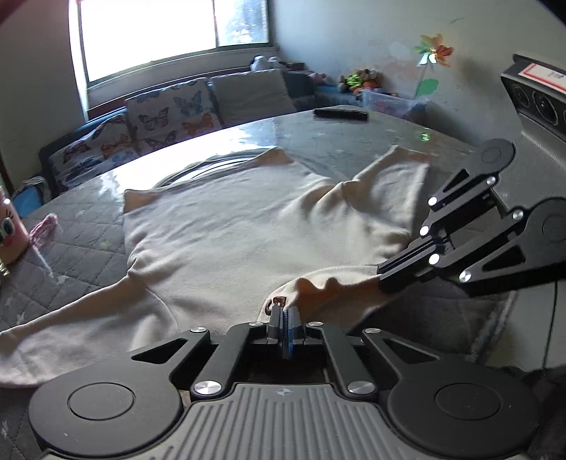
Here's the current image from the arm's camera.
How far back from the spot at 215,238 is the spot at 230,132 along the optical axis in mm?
323 millimetres

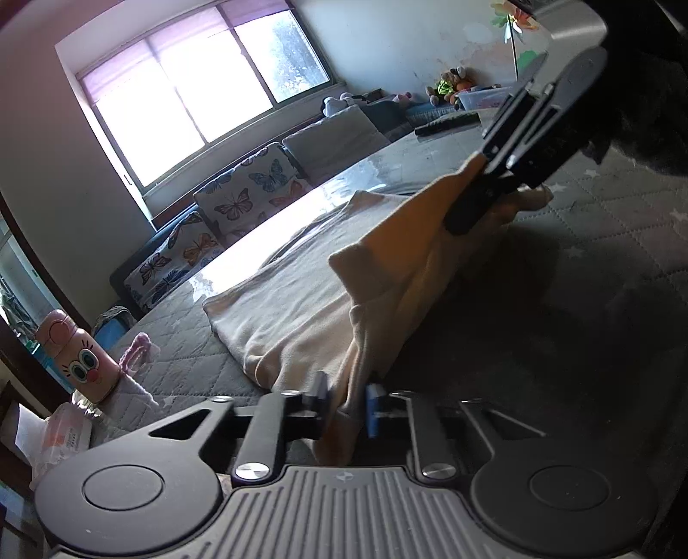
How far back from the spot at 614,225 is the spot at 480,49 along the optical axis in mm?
1139 millimetres

